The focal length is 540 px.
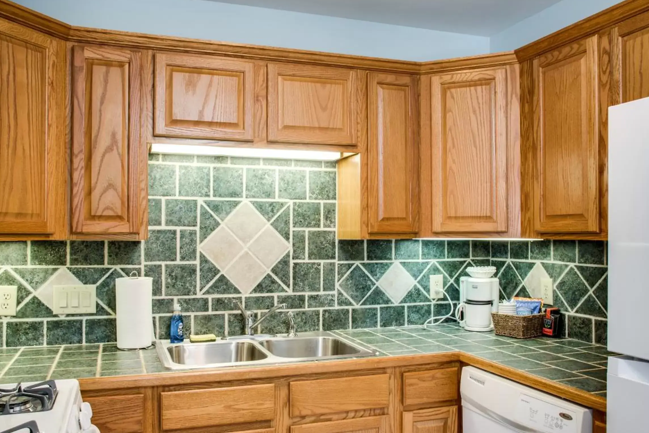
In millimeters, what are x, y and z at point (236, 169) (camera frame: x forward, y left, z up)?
(2654, 435, 231)

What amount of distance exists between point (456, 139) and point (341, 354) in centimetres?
117

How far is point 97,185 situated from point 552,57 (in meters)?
1.98

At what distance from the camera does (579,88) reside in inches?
87.6

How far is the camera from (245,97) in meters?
2.39

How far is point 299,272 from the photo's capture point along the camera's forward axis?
2.76 meters

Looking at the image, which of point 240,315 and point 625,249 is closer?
point 625,249

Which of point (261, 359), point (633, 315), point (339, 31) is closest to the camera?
point (633, 315)

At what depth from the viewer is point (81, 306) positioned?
2387 mm

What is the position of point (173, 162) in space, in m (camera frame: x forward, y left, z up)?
(2.55, 0.72, 0.26)

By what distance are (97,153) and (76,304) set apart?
700mm

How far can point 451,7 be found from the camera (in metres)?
2.78

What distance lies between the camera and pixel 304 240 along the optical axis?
9.11ft

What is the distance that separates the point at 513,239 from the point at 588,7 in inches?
44.1

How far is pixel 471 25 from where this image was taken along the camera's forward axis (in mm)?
3026

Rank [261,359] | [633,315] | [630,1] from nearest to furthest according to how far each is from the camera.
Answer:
[633,315], [630,1], [261,359]

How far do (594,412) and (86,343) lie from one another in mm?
2020

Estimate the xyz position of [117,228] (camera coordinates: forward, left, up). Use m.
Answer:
(2.21, 0.85, -0.05)

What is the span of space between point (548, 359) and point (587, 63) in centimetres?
118

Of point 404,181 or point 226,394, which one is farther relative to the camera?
point 404,181

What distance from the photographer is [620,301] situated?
1553mm

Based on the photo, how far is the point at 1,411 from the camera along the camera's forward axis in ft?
4.63

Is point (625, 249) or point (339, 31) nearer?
point (625, 249)
